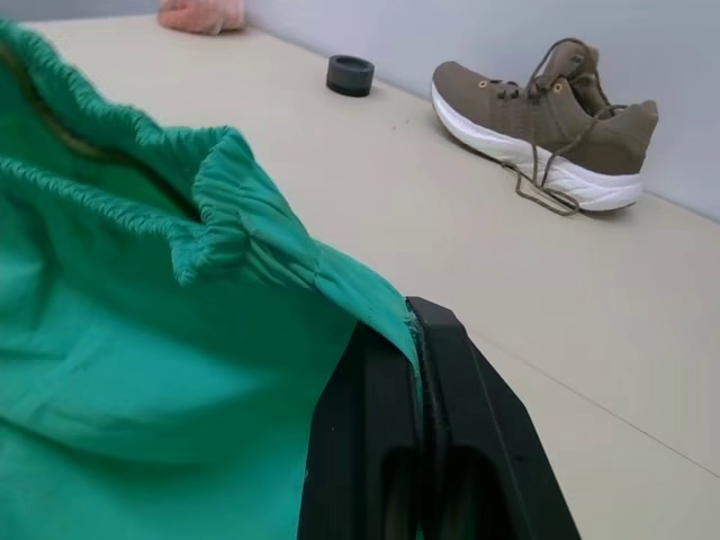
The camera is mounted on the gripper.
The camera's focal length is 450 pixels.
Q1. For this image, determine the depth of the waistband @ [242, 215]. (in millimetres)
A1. 73mm

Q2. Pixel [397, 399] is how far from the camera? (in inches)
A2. 2.5in

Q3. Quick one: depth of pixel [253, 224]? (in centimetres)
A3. 7.2cm

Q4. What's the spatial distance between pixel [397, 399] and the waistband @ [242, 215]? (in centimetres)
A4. 3.8cm

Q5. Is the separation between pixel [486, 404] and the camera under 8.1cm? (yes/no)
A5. Yes

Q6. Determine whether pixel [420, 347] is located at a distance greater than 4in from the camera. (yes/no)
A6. No

